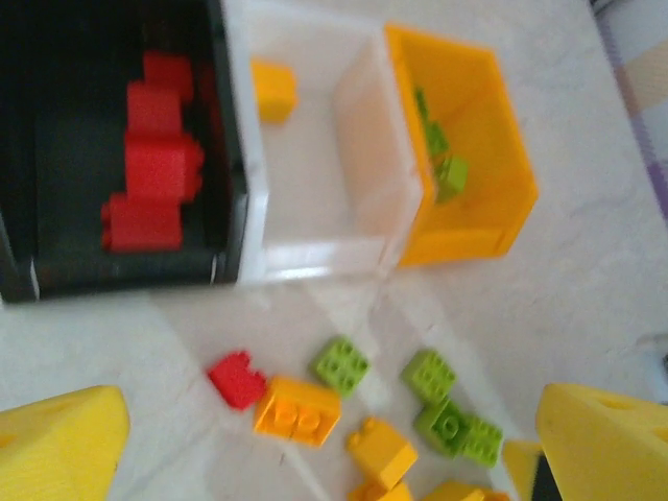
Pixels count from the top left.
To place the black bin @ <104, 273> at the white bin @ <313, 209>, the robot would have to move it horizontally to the right in the image.
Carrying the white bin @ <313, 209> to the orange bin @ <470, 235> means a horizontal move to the right in the frame.
